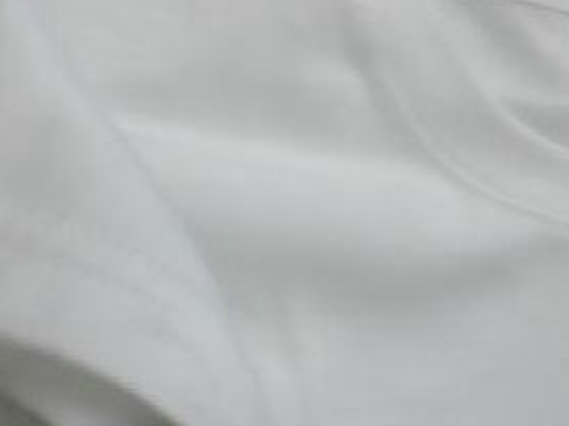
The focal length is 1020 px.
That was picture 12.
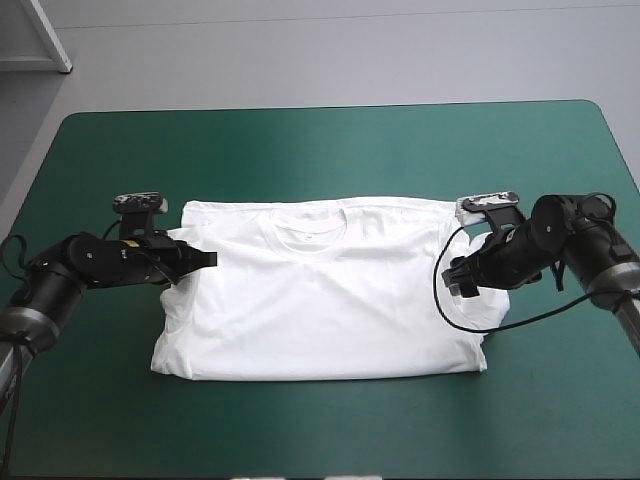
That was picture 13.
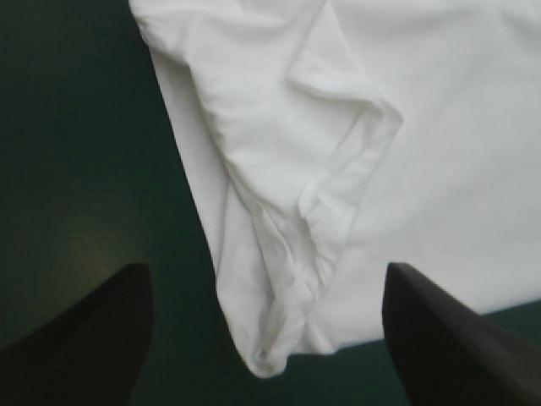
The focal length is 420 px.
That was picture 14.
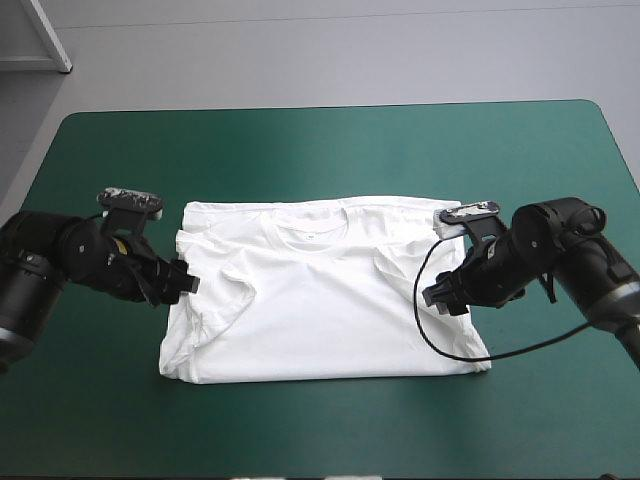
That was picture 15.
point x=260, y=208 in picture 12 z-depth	25cm
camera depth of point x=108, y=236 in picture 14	29cm
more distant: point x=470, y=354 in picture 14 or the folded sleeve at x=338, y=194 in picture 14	The folded sleeve at x=338, y=194 in picture 14
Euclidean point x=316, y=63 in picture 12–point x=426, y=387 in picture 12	9cm
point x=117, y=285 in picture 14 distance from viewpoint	10cm
